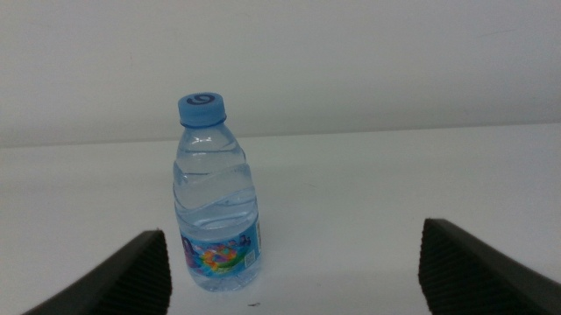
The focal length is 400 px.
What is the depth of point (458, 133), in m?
0.577
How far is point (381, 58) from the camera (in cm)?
59.5
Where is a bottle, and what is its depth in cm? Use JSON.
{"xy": [216, 214], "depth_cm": 29.3}
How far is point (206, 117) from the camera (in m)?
0.274
